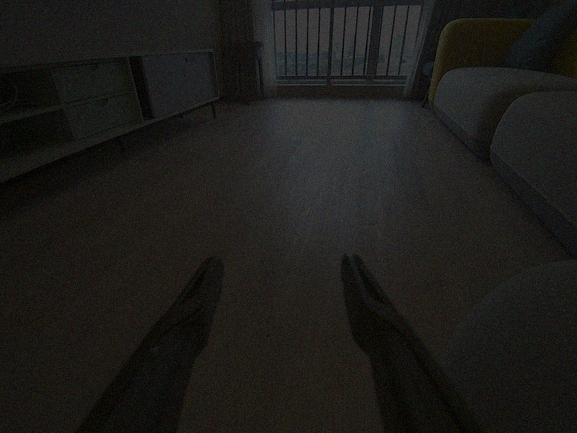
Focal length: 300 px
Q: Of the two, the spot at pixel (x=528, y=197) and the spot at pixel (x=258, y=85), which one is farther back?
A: the spot at pixel (x=258, y=85)
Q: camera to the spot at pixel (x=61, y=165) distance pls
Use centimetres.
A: 159 cm
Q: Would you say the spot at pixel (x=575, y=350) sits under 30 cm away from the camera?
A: yes
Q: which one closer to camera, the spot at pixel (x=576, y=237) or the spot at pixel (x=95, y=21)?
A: the spot at pixel (x=576, y=237)
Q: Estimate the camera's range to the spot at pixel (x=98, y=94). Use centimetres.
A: 134 cm
